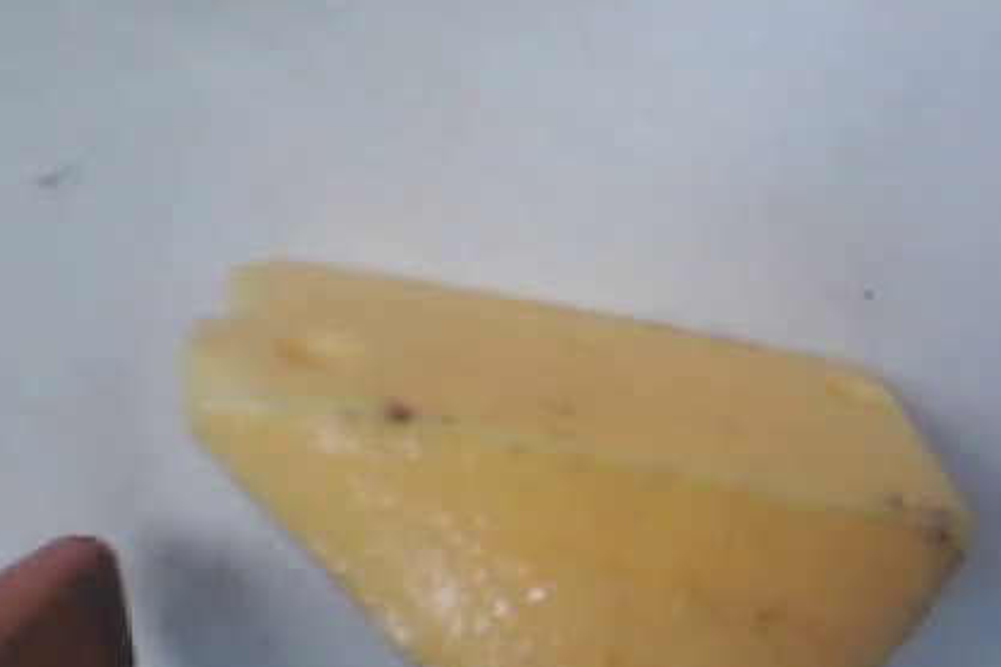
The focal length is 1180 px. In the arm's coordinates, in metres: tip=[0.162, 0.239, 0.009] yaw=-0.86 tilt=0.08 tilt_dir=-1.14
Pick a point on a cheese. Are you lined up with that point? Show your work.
Cheese: at (651, 543)
Going straight down, the gripper lands at: (607, 618)
Error right in the image ~ 0.001 m
Error up in the image ~ 0.021 m
Image right, in the arm's axes = (cos(yaw), sin(yaw)) = (cos(-0.86), sin(-0.86)) = (0.652, -0.758)
Image up, in the arm's axes = (-sin(yaw), cos(yaw)) = (0.758, 0.652)
Move = error right * image right + error up * image up = 0.001 * (0.652, -0.758) + 0.021 * (0.758, 0.652) = (0.017, 0.013) m
New position = tip + move = (0.162, 0.239) + (0.017, 0.013) = (0.179, 0.252) m
Distance to move = sqrt(0.017**2 + 0.013**2) = 0.021 m
Lined up (within 0.02 m)? 0.021 >= 0.02, so no
